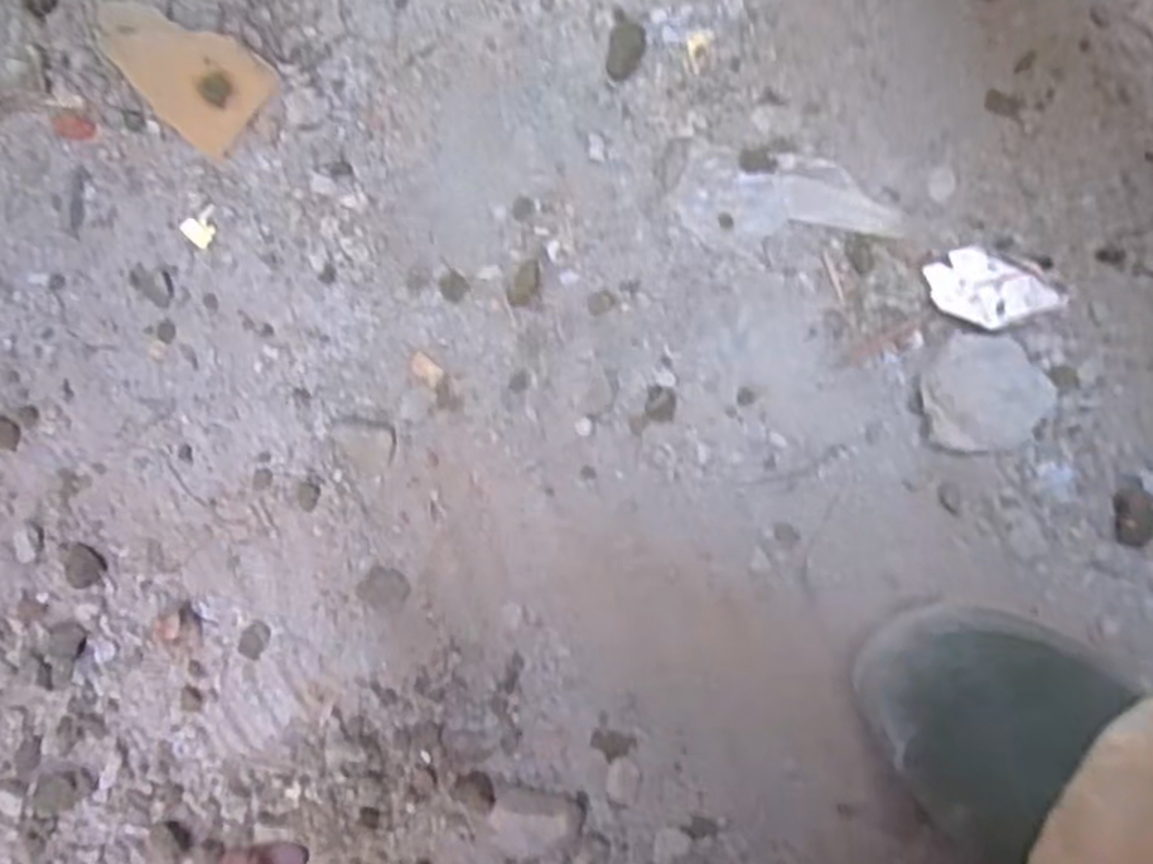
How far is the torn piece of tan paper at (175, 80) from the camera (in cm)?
50.7
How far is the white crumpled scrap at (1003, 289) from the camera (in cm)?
44.5
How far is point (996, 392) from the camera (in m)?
0.44
